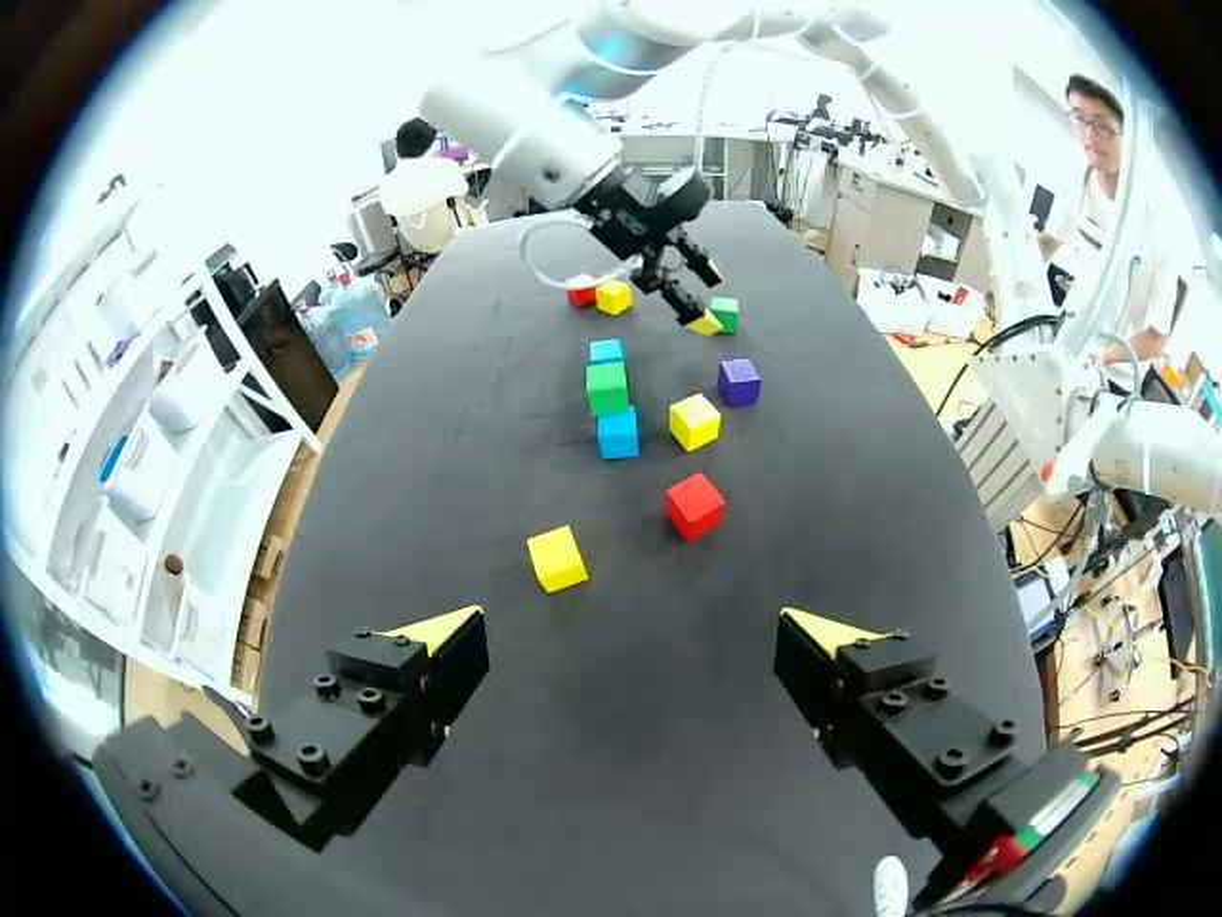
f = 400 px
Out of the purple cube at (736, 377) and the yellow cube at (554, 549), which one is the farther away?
The purple cube.

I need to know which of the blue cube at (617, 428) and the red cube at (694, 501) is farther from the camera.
The blue cube.

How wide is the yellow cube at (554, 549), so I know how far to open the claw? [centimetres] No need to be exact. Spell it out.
Three centimetres.

